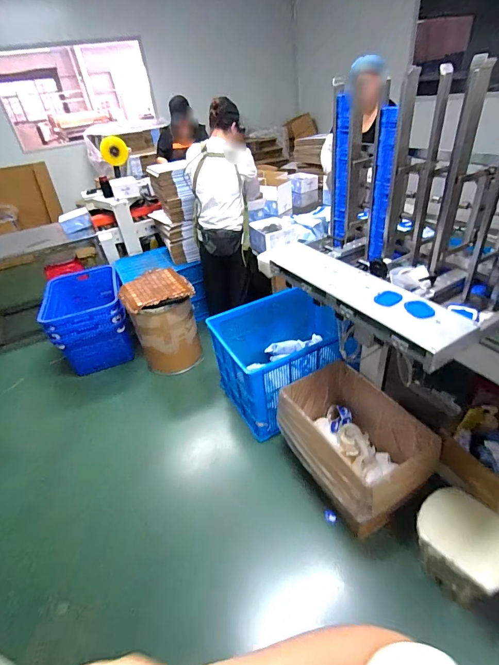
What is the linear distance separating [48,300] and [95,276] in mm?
353

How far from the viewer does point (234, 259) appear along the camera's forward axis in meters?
2.092

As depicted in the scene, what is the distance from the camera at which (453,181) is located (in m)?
0.920

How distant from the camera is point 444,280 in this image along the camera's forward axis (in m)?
1.026

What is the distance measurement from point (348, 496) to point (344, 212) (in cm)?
106.8

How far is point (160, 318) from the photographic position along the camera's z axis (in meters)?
1.983

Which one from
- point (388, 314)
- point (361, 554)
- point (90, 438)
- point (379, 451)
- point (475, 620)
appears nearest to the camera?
point (388, 314)

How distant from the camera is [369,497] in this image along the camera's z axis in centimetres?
114.6

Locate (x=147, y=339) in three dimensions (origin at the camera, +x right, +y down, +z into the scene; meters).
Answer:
(-0.634, 0.043, 2.081)

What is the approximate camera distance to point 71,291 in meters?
2.426

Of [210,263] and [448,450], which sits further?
[210,263]

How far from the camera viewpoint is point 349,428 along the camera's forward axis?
5.449 ft

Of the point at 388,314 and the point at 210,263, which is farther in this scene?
the point at 210,263

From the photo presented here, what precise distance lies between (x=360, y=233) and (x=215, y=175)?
0.919 metres

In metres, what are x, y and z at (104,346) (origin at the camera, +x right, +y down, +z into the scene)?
(-0.969, 0.092, 2.240)

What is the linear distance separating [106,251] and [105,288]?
36.3 centimetres

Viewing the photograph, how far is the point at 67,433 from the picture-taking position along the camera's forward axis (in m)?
2.098

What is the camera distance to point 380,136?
104.2 centimetres

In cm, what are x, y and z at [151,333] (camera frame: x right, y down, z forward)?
(-60.2, 0.5, 205.1)

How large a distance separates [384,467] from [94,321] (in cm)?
187.5

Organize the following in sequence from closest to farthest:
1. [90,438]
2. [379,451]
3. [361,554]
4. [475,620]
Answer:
[475,620]
[361,554]
[379,451]
[90,438]

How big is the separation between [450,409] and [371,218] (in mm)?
1179

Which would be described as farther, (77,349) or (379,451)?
(77,349)
